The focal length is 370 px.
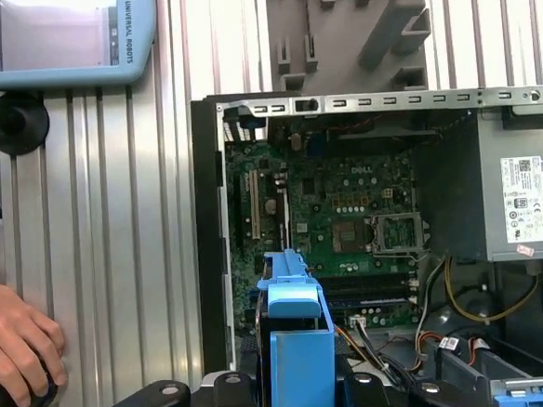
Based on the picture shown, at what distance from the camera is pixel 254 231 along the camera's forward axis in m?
0.453

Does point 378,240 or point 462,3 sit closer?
point 378,240

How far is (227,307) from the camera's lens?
313 millimetres

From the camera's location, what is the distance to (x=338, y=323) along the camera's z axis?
0.446 metres

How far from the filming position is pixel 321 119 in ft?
1.114

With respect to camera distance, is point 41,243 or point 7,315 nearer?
point 7,315

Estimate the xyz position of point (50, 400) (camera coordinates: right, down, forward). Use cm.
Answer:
(-27.7, 24.8, 44.8)

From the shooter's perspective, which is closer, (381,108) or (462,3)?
(381,108)

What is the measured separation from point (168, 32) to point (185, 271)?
1.062 feet

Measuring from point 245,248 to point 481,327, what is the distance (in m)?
0.314

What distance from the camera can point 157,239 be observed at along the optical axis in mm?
485

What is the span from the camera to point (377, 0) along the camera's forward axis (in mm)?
499

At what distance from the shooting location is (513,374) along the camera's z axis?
353mm

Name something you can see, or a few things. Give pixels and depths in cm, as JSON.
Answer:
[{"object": "ribbed tabletop", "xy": [112, 264], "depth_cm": 48.3}, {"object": "grey power supply", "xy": [522, 186], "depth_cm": 33.5}]

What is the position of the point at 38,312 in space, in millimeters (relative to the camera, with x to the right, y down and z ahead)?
(-299, 140, 463)

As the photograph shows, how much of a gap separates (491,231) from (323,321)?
274mm

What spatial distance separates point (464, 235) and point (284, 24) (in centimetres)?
34.7

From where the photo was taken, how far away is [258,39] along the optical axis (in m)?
0.504
